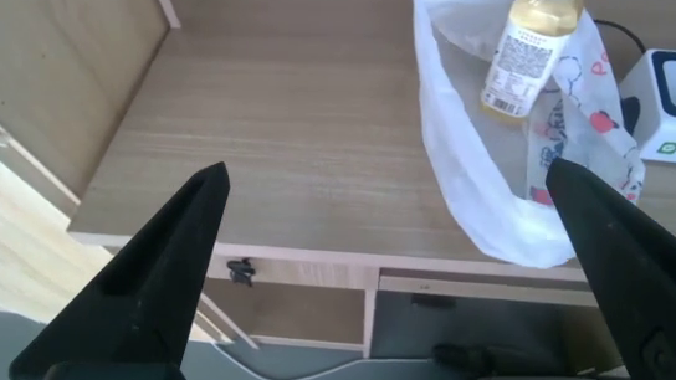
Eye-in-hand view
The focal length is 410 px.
depth at the bag located at (485, 198): 33.2 cm
depth at point (87, 168): 46.9 cm
depth at point (348, 209): 42.1 cm
depth at point (362, 323): 94.4 cm
depth at point (49, 296): 81.2 cm
depth at point (408, 4): 61.9 cm
more distant of point (283, 235) / point (36, 272): point (36, 272)
